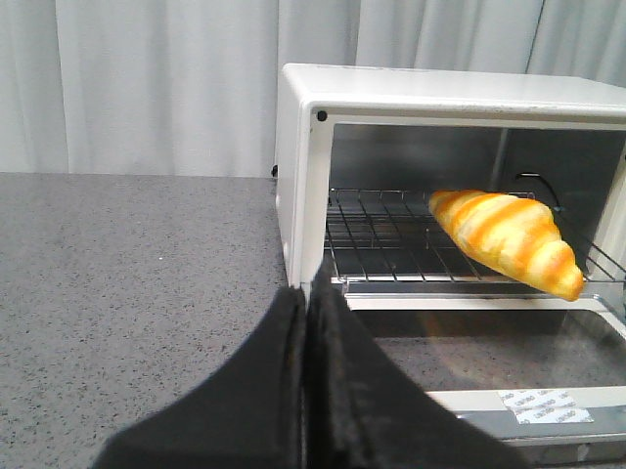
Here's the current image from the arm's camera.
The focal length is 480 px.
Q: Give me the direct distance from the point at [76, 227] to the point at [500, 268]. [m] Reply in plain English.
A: My estimate is 0.481 m.
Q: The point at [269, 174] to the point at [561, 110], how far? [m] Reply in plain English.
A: 0.500 m or so.
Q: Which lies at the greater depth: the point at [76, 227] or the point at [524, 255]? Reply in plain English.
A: The farther one is the point at [76, 227].
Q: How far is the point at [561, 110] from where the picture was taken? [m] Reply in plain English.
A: The camera is 0.371 m from the point at [561, 110].
